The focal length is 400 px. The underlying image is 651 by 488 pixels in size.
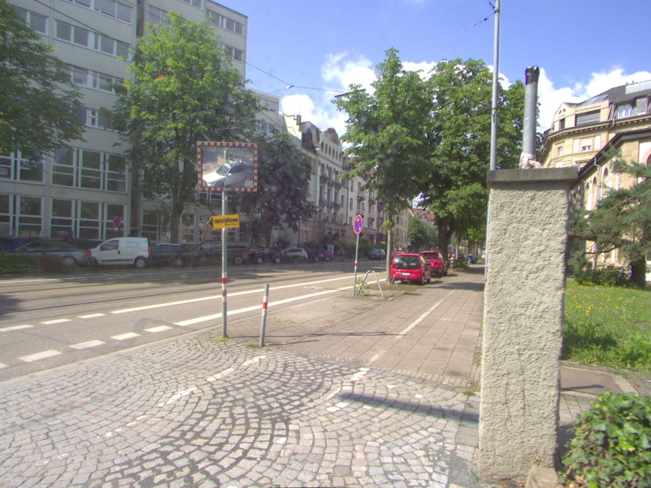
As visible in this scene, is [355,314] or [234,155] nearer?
[234,155]

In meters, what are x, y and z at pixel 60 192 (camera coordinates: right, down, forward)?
(-19.28, -3.58, 28.26)

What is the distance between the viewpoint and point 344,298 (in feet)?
42.2

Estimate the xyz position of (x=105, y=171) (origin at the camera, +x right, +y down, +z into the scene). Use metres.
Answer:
(-17.03, -5.37, 30.24)

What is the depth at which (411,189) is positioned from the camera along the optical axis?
1767cm

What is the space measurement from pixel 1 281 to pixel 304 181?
1219 inches

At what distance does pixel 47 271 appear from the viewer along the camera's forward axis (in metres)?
16.7

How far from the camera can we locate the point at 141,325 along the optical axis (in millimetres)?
7322

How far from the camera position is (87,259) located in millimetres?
19175

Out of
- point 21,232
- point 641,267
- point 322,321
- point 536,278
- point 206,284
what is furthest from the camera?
point 21,232

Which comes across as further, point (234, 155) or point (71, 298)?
point (71, 298)

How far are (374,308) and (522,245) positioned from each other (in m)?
8.18

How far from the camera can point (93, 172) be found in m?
33.6

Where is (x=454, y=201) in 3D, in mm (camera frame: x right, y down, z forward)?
(8384, -2664, 26564)

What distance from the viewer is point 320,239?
57.9 meters

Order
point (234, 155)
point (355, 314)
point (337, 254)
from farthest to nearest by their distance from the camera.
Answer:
point (337, 254) > point (355, 314) > point (234, 155)

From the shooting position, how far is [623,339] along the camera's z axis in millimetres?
6336

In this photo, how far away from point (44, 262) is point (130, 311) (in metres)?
11.6

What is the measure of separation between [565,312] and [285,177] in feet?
119

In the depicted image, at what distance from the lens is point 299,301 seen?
39.4ft

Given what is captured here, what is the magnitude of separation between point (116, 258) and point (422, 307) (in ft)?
57.7

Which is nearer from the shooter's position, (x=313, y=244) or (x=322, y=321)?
(x=322, y=321)

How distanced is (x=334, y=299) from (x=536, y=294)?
10137 millimetres
